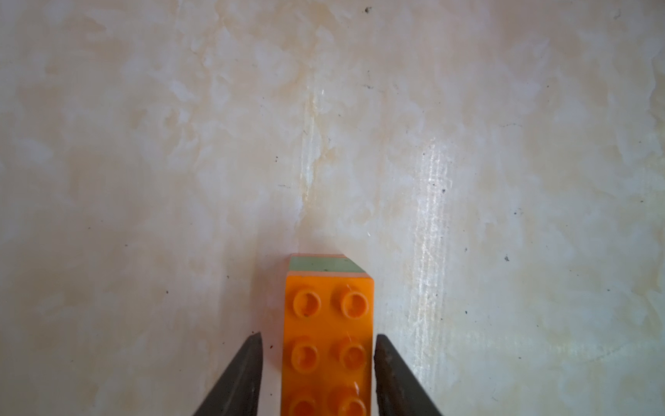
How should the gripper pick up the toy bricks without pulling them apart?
Grip the lower brick firmly by its sides and lift it straight up.
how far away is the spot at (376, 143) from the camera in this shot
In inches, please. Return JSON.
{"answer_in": 6.2}
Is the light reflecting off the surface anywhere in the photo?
Yes, in a streak right of centre
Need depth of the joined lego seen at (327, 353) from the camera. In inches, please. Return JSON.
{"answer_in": 3.5}
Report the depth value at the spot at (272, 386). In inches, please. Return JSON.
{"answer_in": 5.7}
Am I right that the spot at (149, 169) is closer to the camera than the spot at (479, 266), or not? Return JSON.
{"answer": true}
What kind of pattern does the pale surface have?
Mottled, marble-like patches with dark specks
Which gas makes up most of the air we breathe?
Nitrogen
